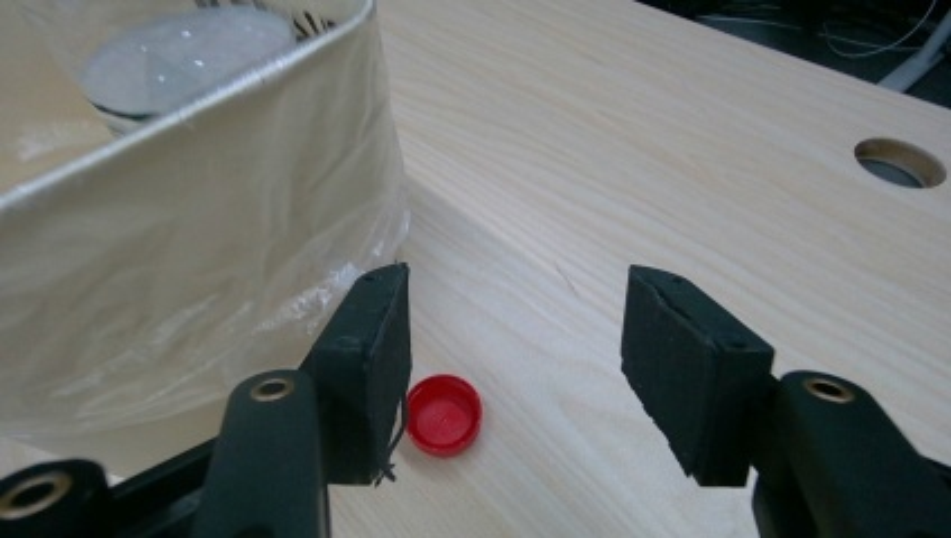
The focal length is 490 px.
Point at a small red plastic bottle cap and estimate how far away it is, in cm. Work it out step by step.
Position in the image: (445, 400)
Edge pixels: (442, 456), (447, 375)
Size in the image = sqrt((447 - 442)^2 + (456 - 375)^2) = 81 px
Physical size ≈ 3.3 cm
Depth = focal length * physical size / size in the image = 490 * 3.3 / 81 = 20.0 cm
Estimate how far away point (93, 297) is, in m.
0.111
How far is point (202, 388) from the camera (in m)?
0.148
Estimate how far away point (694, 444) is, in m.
0.075
